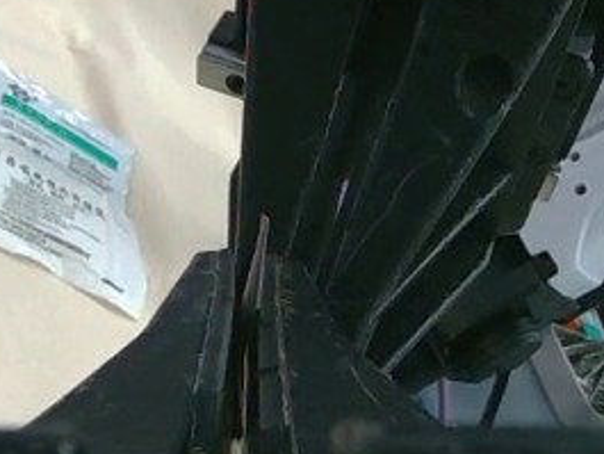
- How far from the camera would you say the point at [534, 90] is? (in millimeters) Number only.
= 161
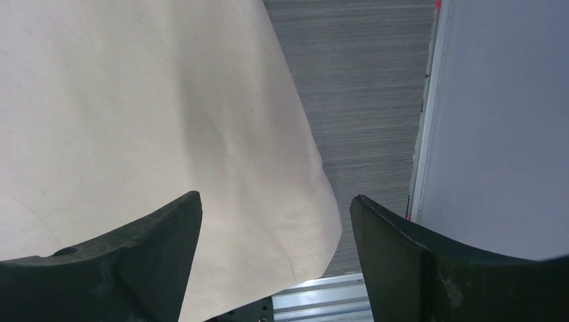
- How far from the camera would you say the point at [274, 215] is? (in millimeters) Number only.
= 217
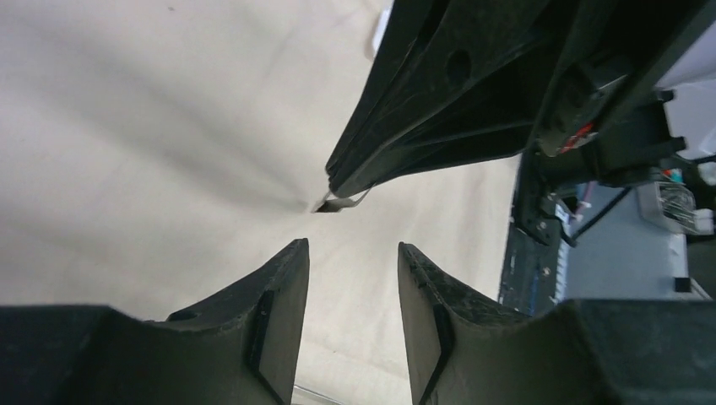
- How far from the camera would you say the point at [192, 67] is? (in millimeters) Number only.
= 236
